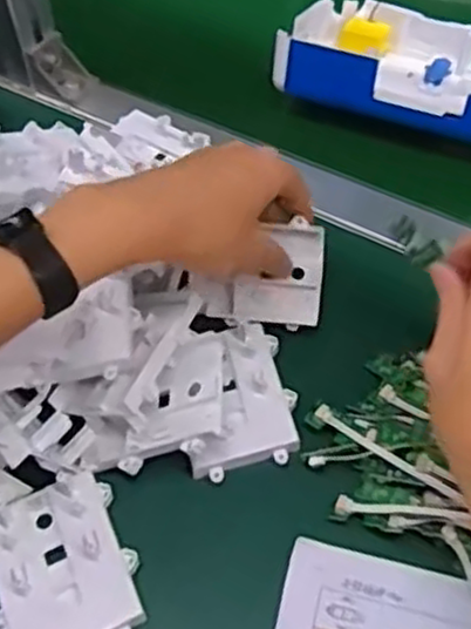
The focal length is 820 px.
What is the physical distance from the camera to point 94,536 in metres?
0.440

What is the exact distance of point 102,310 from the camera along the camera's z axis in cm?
46.5

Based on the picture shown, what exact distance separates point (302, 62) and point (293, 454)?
0.287 metres

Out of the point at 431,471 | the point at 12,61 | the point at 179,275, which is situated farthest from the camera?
the point at 12,61

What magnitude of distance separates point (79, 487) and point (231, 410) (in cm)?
9.0

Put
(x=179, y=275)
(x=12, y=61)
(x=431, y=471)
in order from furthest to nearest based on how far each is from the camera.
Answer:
(x=12, y=61) → (x=179, y=275) → (x=431, y=471)

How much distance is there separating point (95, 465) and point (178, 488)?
0.046m

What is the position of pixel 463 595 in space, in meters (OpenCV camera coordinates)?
(0.114, 0.137, 0.428)

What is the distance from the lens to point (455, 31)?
2.099 ft

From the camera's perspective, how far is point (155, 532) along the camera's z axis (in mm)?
451

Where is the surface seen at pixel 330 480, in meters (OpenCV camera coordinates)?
(0.052, 0.087, 0.458)

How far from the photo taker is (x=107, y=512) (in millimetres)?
450

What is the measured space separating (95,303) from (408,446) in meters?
0.187

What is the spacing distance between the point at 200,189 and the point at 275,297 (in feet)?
0.408

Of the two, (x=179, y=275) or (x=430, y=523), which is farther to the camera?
(x=179, y=275)

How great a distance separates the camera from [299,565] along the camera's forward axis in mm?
436

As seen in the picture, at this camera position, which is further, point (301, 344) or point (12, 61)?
point (12, 61)

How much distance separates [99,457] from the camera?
0.469m

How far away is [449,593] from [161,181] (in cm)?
24.9

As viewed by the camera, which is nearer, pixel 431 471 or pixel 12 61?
pixel 431 471

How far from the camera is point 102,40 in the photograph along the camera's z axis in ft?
5.909

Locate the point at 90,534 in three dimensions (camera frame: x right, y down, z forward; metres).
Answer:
(-0.071, 0.107, 0.440)

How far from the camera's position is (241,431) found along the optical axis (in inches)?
18.56
